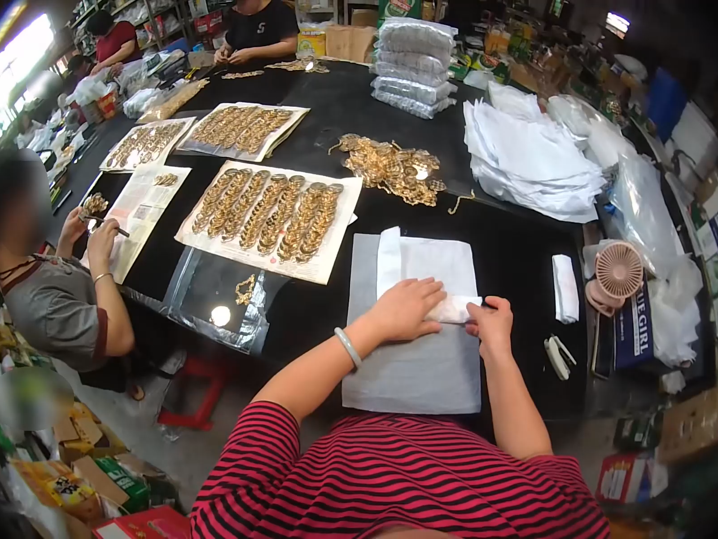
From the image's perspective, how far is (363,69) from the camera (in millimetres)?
902

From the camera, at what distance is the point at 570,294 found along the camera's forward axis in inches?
19.67

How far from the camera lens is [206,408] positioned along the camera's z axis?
925mm

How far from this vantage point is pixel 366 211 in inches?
23.25

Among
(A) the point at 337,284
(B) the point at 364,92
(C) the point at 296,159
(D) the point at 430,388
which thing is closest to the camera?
(D) the point at 430,388

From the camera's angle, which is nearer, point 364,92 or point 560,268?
point 560,268

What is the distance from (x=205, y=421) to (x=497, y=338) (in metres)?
1.168

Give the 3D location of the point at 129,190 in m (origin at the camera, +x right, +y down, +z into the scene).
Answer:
(-0.730, -0.253, 0.626)

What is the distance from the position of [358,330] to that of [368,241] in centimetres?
20.6

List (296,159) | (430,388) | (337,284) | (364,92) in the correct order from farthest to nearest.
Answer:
(364,92)
(296,159)
(337,284)
(430,388)

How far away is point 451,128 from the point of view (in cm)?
79.8

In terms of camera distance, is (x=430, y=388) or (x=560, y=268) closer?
(x=430, y=388)

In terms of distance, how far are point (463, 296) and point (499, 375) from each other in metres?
0.184

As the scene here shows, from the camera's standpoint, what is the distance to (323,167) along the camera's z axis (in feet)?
2.169

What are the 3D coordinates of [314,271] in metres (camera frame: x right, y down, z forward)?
(-0.084, 0.004, 0.523)

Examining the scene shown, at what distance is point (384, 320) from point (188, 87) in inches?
51.09

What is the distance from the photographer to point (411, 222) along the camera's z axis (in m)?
0.598

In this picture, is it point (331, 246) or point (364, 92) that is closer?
point (331, 246)

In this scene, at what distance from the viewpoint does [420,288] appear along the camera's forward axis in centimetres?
48.8

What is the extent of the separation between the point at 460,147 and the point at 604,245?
502 mm

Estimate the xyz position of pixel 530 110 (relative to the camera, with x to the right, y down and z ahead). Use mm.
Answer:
(686, -628, 805)

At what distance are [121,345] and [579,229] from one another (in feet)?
3.863

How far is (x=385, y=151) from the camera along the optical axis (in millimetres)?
672
